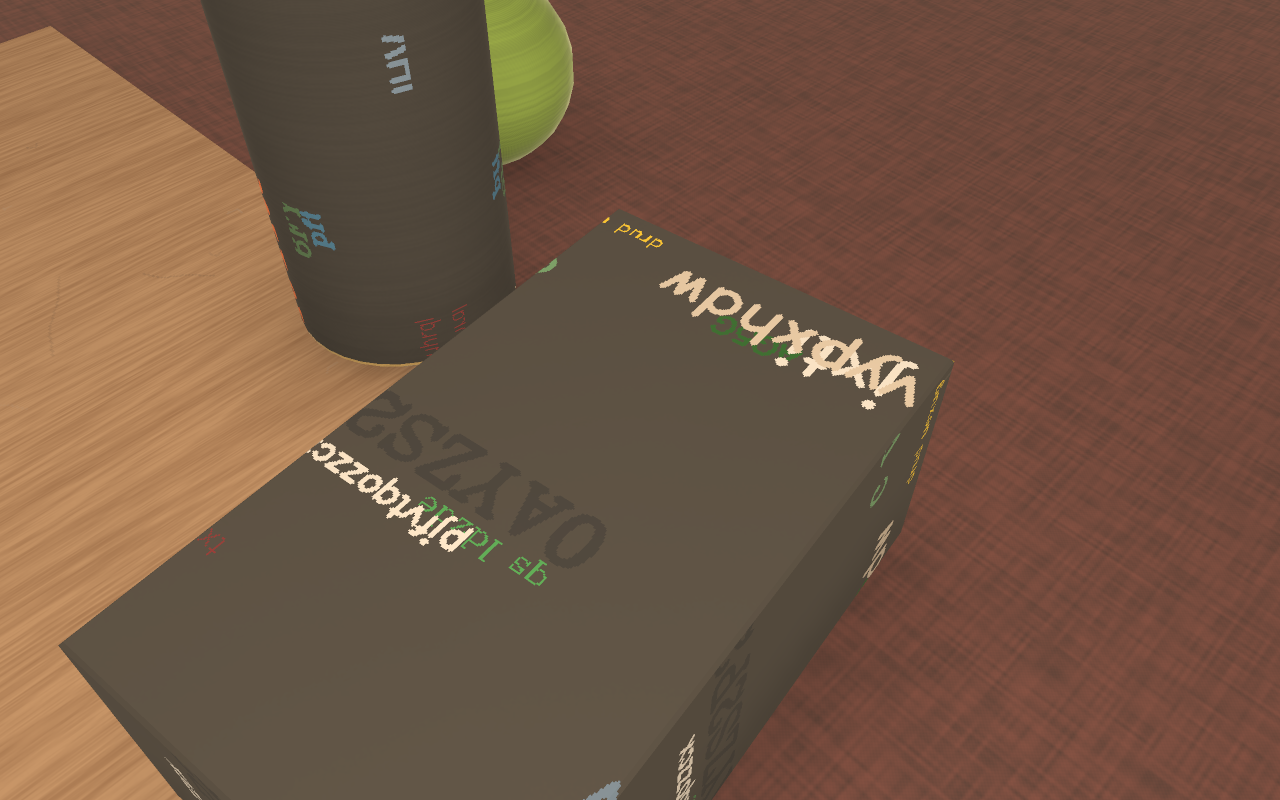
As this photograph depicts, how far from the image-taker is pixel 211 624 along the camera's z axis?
0.171 meters

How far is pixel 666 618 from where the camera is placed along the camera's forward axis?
17.2 cm

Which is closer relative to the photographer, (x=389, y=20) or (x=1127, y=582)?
(x=389, y=20)

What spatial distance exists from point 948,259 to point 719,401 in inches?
6.54

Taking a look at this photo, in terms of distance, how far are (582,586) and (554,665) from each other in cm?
1.6

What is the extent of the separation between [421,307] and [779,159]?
16.2 centimetres

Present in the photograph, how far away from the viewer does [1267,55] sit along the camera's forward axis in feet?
1.429

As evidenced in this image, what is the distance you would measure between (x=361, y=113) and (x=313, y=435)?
3.64 inches

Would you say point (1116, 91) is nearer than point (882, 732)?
No

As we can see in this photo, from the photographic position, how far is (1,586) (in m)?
0.249

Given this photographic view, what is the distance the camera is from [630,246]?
241 mm

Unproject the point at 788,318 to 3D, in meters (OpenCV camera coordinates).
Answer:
(0.032, -0.018, 0.224)

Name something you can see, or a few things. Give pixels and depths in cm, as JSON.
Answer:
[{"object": "box", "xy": [539, 549], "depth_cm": 18.1}]

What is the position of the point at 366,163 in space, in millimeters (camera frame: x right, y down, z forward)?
(-66, -57, 247)

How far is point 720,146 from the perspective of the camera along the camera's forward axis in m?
0.386

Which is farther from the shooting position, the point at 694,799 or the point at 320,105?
the point at 320,105

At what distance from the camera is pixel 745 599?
17.4 centimetres

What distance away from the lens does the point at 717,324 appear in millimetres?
222
